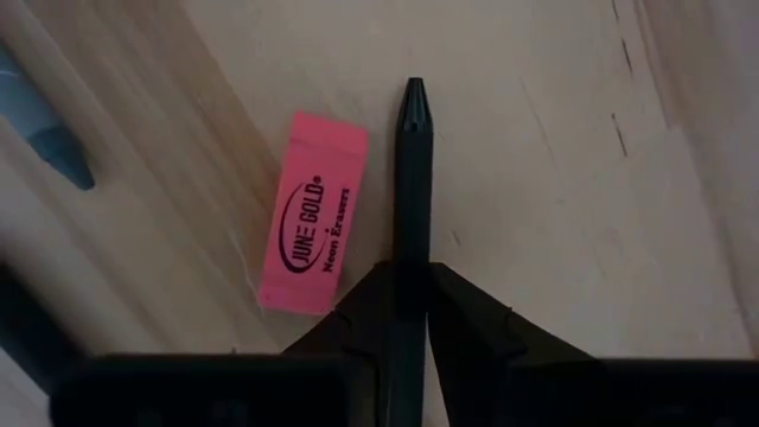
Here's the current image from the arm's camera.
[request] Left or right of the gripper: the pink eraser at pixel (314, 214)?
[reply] Left
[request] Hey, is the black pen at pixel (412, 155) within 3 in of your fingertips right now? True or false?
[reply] True
